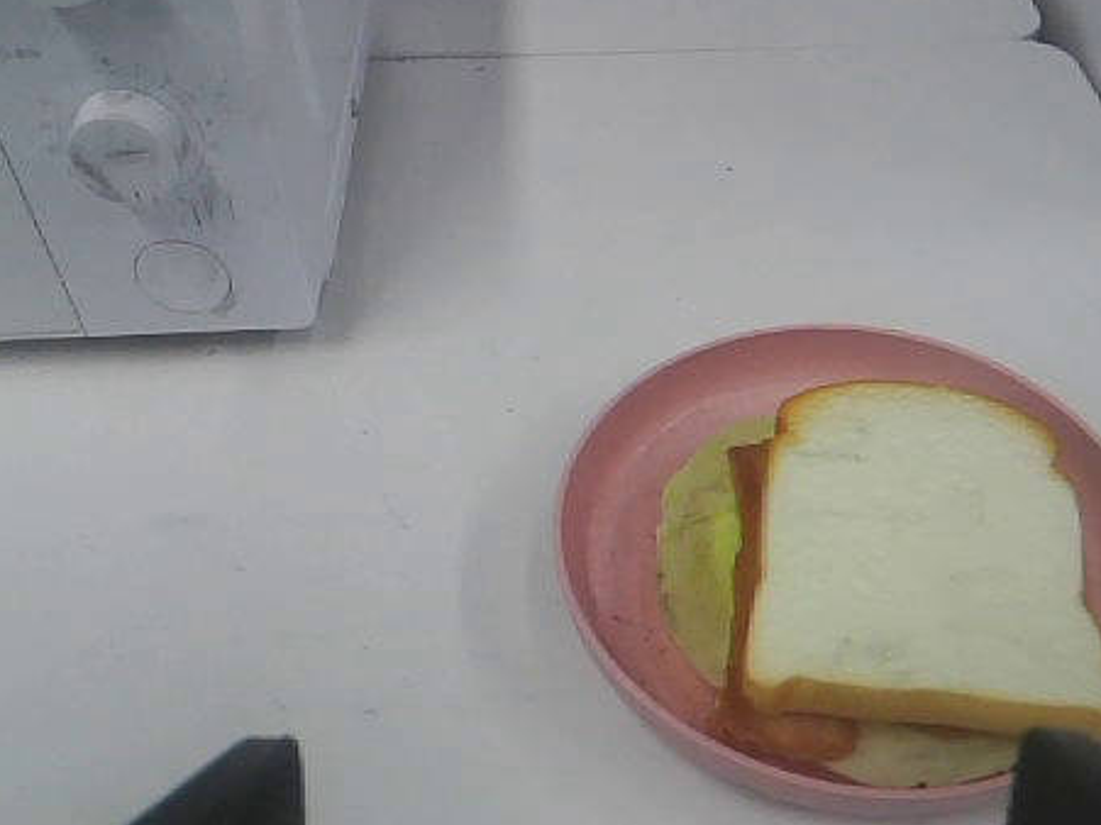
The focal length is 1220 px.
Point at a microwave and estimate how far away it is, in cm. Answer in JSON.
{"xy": [115, 142], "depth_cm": 41.9}
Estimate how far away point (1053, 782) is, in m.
0.108
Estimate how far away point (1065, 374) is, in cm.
52.1
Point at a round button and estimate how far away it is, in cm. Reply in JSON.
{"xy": [181, 277], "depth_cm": 48.3}
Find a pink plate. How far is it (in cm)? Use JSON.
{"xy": [736, 379], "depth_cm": 48.7}
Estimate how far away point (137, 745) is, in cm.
39.8
